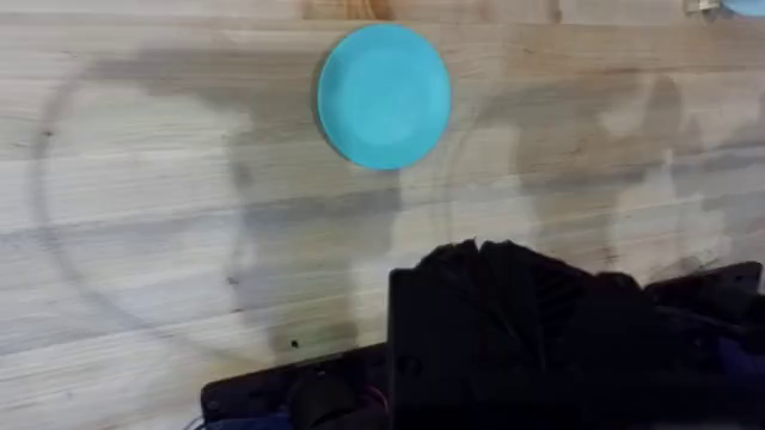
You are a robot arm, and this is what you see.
The turquoise plate at (383, 97) has a depth from the camera of 14.0 in.
The real-world width of the turquoise plate at (383, 97) is close to 4.5 in.
